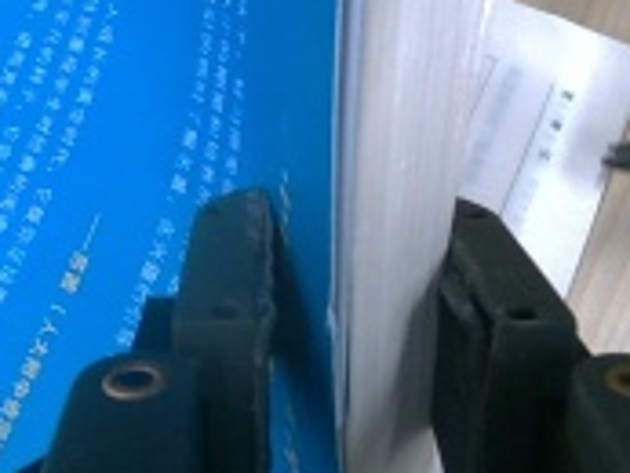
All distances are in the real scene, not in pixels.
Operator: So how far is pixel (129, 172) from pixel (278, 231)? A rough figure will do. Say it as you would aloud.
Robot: nine centimetres
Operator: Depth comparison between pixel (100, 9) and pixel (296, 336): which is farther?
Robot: pixel (100, 9)
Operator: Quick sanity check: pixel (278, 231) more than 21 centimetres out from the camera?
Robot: no
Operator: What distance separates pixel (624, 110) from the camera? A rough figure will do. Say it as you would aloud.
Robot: twenty-one centimetres
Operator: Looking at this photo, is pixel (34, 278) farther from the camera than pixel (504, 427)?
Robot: yes
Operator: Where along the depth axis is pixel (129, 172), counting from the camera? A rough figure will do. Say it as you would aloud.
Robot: nineteen centimetres
